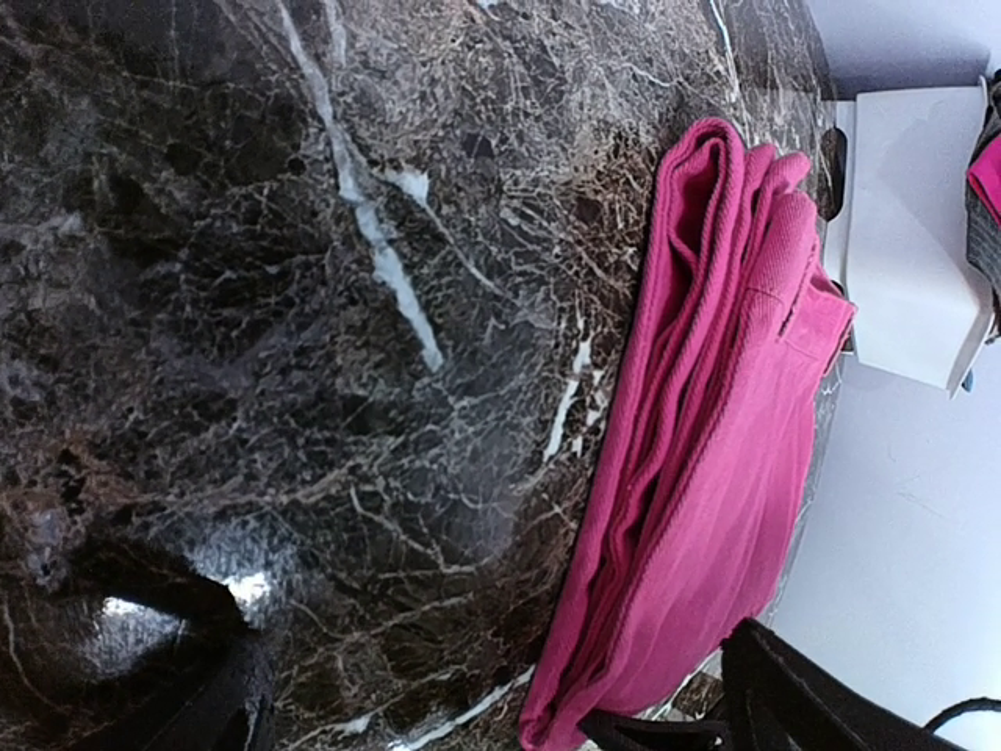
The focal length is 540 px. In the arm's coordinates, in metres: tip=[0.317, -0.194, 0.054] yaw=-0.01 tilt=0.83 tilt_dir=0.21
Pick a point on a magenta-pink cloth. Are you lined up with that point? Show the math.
Magenta-pink cloth: pixel (742, 321)
Going straight down, the gripper lands at: (372, 576)
Gap right in the image ≈ 0.119 m
Gap up in the image ≈ 0.050 m
Image right, in the arm's axes = (cos(yaw), sin(yaw)) = (cos(-0.01), sin(-0.01)) = (1.000, -0.010)
Image up, in the arm's axes = (-sin(yaw), cos(yaw)) = (0.010, 1.000)
Move = gap right × image right + gap up × image up = 0.119 × (1.000, -0.010) + 0.050 × (0.010, 1.000) = (0.119, 0.049) m
New position = tip + move = (0.317, -0.194) + (0.119, 0.049) = (0.436, -0.145) m
Distance to move = √(0.119² + 0.049²) = 0.129 m
Lined up (within 0.02 m)? 0.129 ≥ 0.02, so no
